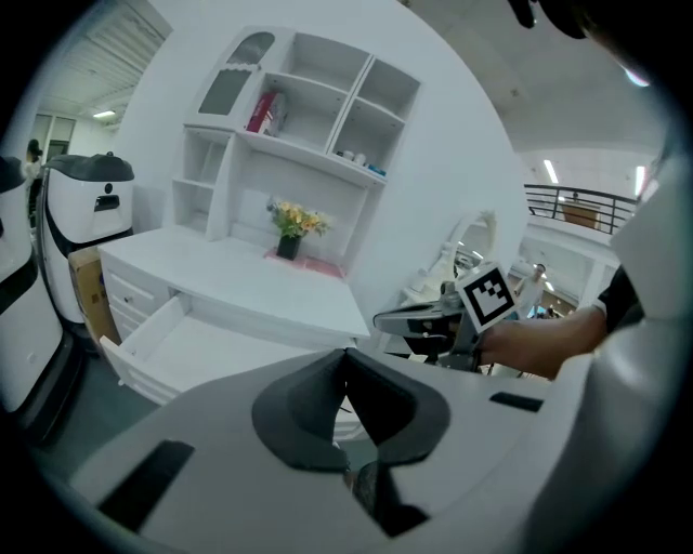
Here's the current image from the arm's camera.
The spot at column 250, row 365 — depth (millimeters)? 370 mm
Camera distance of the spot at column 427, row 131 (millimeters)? 809 mm
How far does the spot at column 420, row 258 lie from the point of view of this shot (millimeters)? 1142 mm
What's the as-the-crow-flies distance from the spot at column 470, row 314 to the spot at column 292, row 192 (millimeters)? 951 mm
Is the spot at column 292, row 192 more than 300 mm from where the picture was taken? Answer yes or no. yes
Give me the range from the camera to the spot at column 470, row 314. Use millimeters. 157 mm
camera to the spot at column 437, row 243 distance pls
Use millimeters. 1125 mm
